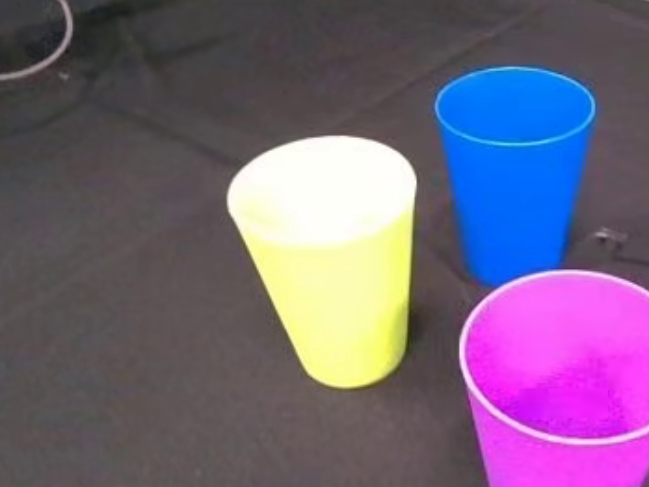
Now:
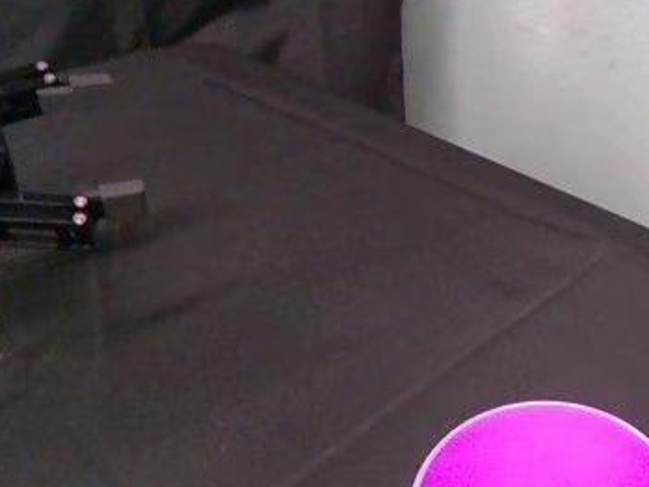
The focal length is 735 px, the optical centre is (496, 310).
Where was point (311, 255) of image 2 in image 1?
[307, 9]
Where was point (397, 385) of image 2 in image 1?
[394, 79]
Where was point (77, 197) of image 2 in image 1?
out of view
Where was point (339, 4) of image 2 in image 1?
out of view
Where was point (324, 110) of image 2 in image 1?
out of view
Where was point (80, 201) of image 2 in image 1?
out of view
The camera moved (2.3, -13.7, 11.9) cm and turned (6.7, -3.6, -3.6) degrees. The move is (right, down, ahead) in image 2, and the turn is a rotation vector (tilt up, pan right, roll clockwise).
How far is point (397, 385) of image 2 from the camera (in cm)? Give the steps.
In image 1: (394, 79)
Lens distortion: small
Without the rotation = (394, 79) rotated by (-6.7, 3.6, 3.6) degrees = (455, 167)
Shift in y = 167 - 385 = -218 px
Pixels from centre = 167 - 310 = -143 px
Depth = (focal length × move down - pixels from centre × move ahead) / shift = (735 × (-13.7) - (-143) × 11.9) / (-218) = (-10069.5 - (-1701.7)) / (-218) = -8367.8 / (-218) = 38.4 cm
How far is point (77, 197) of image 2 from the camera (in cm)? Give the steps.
In image 1: out of view, so can't triangulate
Depth ≈ 31.8 cm
